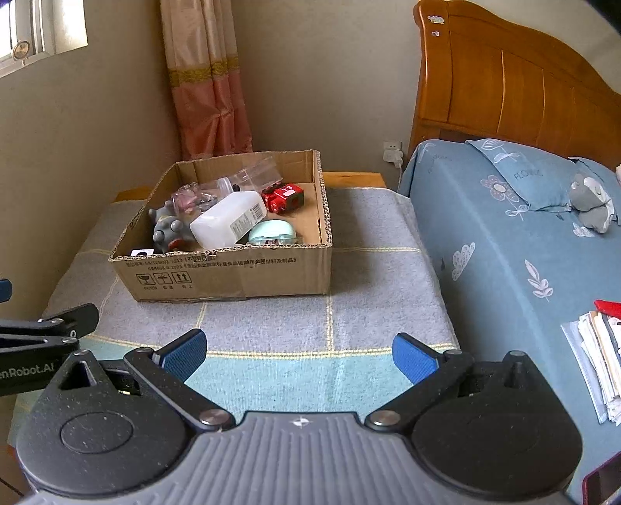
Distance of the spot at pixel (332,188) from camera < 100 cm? yes
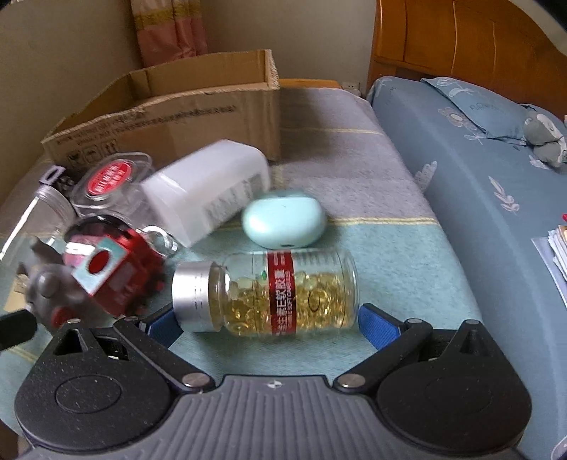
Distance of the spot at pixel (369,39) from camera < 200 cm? yes
